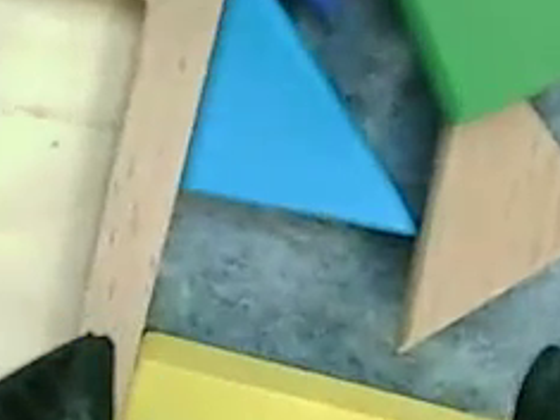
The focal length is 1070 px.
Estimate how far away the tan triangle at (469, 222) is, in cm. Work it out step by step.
True size ≈ 2.1 cm
Opposite edges: (434, 162), (509, 290)
Size in pixels = √((509 - 434)² + (290 - 162)²) = 148 px
Distance from the camera = focal length · true size / size in pixels = 1070 · 2.1 / 148 = 15.2 cm
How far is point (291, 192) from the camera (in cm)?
14.6
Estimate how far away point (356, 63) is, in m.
0.15
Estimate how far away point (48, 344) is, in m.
0.16
